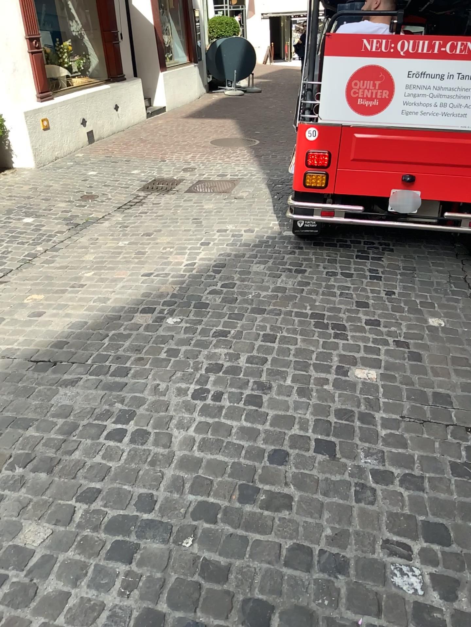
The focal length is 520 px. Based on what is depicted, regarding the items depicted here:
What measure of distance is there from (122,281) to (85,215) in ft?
5.78

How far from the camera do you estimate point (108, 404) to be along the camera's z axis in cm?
229

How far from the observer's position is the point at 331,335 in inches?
109

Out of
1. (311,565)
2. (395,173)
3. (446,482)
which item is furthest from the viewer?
(395,173)

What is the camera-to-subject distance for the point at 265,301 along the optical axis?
10.2 feet

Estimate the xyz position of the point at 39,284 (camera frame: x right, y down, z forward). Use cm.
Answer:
(-133, -15, 355)

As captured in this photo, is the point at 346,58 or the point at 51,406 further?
the point at 346,58

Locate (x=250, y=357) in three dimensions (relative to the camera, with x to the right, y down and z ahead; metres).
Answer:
(0.08, 0.25, 2.58)

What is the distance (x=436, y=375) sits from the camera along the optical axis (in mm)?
2457

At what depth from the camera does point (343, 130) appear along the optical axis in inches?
129

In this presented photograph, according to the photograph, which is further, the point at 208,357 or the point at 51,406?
the point at 208,357

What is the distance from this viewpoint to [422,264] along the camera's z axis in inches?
142

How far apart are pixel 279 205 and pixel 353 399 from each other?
258 centimetres

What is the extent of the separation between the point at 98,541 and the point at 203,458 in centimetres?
48

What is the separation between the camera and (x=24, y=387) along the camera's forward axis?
245 cm

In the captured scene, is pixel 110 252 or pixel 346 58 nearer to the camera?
pixel 346 58

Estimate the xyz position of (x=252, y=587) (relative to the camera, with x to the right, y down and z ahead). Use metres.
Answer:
(0.05, 0.82, 1.52)

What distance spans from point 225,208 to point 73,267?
1521mm

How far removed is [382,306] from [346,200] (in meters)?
0.83

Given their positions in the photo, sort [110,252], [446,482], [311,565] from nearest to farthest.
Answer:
[311,565], [446,482], [110,252]

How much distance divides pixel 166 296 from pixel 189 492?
1.57 meters

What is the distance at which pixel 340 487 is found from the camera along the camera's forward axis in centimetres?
185

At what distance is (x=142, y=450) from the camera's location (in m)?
2.03
